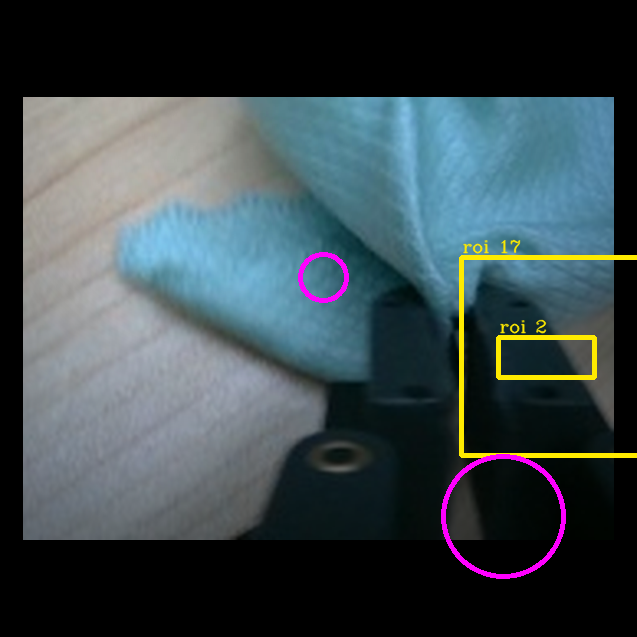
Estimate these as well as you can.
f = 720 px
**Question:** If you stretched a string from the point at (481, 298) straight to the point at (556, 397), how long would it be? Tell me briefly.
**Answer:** roughly 2.3 centimetres

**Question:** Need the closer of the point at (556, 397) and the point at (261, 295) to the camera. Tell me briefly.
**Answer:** Looks like the point at (556, 397).

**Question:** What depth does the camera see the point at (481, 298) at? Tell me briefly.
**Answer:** About 9.5 centimetres.

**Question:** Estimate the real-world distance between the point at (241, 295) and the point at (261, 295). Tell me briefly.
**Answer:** Approximately 0.4 centimetres.

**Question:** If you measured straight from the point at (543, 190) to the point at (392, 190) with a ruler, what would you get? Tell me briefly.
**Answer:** Straight line: 2.6 centimetres.

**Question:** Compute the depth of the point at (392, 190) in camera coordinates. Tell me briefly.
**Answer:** It's about 9.4 centimetres away.

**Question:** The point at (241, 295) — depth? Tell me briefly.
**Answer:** Roughly 10.5 centimetres from the viewpoint.

